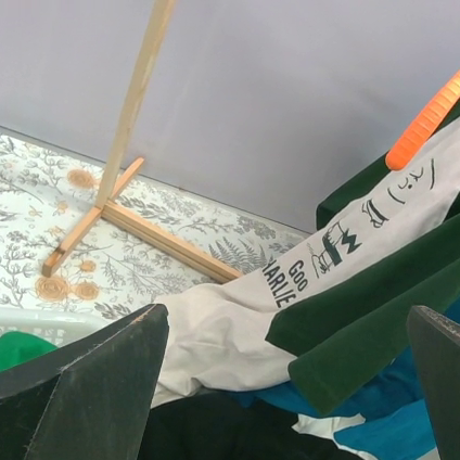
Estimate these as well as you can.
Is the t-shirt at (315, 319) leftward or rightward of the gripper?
Right

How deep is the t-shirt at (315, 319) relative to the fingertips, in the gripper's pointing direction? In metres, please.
0.140 meters

